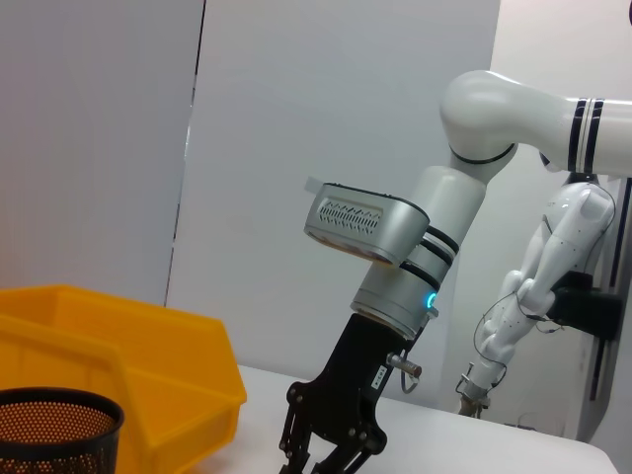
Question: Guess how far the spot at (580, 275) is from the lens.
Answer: 191.9cm

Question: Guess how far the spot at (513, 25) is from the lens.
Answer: 244.3cm

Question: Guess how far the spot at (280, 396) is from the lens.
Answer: 74.4cm

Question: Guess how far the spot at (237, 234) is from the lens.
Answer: 86.2cm

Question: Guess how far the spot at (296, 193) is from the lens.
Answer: 84.3cm

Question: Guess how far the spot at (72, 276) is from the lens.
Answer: 67.3cm

